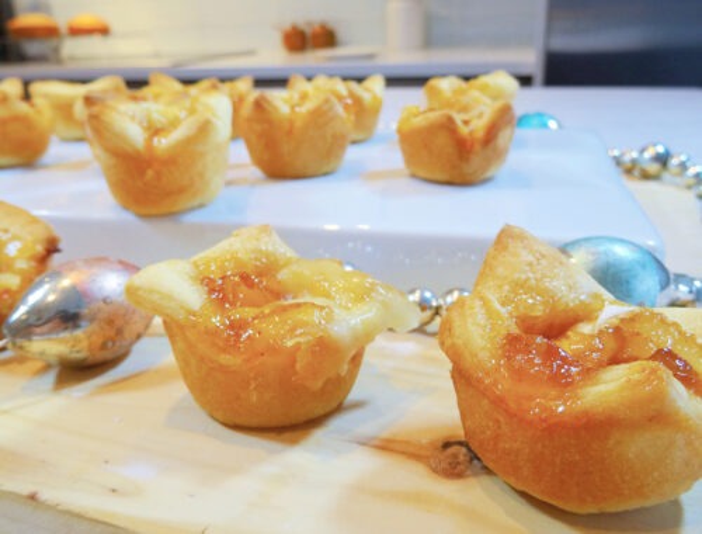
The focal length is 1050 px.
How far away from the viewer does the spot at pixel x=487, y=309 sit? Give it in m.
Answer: 0.212 m
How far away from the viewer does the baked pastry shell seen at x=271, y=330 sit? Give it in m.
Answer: 0.220 m
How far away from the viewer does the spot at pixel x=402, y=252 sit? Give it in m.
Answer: 0.300 m
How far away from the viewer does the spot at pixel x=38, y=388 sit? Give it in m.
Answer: 0.248 m
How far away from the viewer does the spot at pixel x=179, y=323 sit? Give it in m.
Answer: 0.229 m
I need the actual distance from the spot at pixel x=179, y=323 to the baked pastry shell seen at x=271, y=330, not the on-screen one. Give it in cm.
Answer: 2.3 cm
